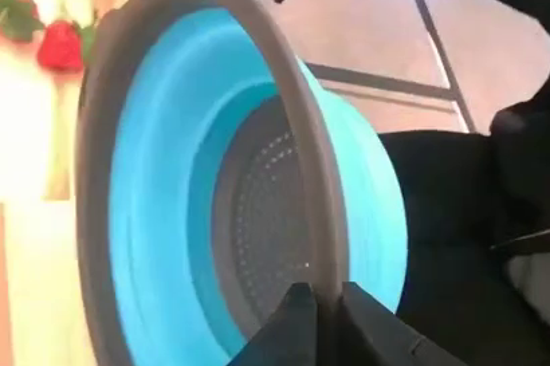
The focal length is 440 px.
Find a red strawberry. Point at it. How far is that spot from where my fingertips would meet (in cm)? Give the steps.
Where the fingertips would meet: pixel (330, 302), depth ≈ 11.0 cm
Red strawberry: pixel (59, 54), depth ≈ 28.8 cm
Ahead = object depth − fingertip depth = 28.8 − 11.0 = 17.8 cm
Right of the fingertips ≈ -16.4 cm
Down from the fingertips ≈ -13.5 cm
Straight-line distance = √(ahead² + right² + down²) = √(17.8² + (-16.4)² + (-13.5)²) = 27.7 cm
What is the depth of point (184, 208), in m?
0.199
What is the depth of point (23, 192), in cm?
26.2
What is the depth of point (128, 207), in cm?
19.8
